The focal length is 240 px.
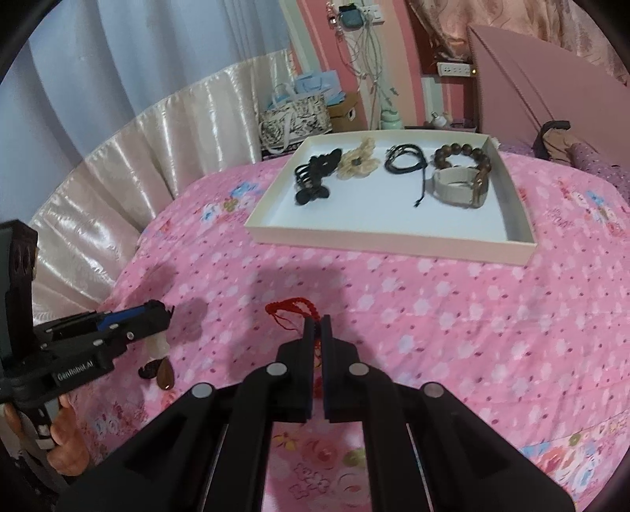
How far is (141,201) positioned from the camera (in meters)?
0.44

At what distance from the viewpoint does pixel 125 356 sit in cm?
25.0

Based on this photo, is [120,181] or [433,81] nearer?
[120,181]

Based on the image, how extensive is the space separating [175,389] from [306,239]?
22.8 cm

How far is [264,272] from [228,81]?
56.4 centimetres

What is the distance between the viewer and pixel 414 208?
27.1 centimetres

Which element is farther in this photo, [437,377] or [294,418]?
[437,377]

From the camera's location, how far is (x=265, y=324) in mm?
232

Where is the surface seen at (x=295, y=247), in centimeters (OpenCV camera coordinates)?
(-2.4, -1.4, 28.9)

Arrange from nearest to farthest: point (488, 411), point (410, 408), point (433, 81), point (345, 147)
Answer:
point (410, 408) < point (488, 411) < point (345, 147) < point (433, 81)

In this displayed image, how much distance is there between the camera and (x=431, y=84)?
0.76 meters

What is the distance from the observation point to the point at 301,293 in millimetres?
244

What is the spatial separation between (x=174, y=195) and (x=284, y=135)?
1.261 ft

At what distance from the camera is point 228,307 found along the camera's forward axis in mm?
258

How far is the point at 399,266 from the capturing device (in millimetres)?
230

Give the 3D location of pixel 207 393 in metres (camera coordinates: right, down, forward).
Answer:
(-0.034, 0.043, 0.063)

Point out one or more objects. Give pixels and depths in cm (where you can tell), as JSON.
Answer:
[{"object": "pale stone", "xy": [160, 349]}, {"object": "black hair tie", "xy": [311, 181]}, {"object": "tray", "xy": [386, 240], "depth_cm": 22.8}, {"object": "red cord charm", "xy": [291, 307]}, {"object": "brown pendant", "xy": [163, 374], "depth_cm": 21.1}, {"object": "watch", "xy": [457, 187], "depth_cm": 23.0}]

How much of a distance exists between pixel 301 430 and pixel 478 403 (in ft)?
0.46
